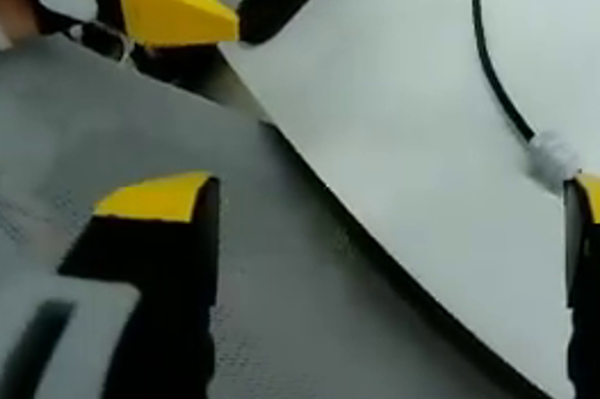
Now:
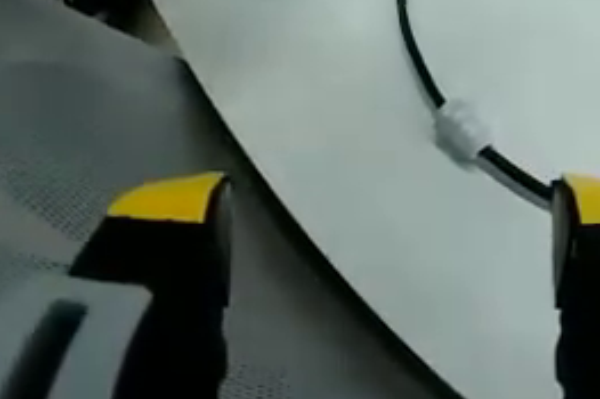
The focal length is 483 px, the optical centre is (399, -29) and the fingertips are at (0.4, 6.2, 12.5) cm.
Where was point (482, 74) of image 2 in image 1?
[568, 104]
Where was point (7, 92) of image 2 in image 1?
[94, 157]
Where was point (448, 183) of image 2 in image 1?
[540, 210]
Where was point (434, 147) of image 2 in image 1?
[526, 177]
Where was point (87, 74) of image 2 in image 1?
[167, 138]
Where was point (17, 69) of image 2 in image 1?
[97, 136]
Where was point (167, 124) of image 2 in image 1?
[261, 185]
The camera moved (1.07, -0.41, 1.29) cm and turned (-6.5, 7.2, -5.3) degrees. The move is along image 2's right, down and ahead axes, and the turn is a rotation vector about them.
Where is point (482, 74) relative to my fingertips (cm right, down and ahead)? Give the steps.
Match in image 1: (568, 104)
Lens distortion: too large to triangulate
Depth ~ 27.1 cm
Right of the camera ~ 4.8 cm
Down from the camera ~ 5.9 cm
Offset = (right, down, depth) - fingertips = (4.8, 5.9, 27.1) - (0.4, 6.2, 12.5) = (4.4, -0.3, 14.6) cm
Would closing now pinch that exact spot? no
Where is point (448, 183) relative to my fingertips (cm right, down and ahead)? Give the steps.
Match in image 1: (540, 210)
Lens distortion: too large to triangulate
Depth ~ 22.7 cm
Right of the camera ~ 2.5 cm
Down from the camera ~ 10.8 cm
Offset = (right, down, depth) - fingertips = (2.5, 10.8, 22.7) - (0.4, 6.2, 12.5) = (2.1, 4.6, 10.2) cm
Would closing now pinch that exact spot? no
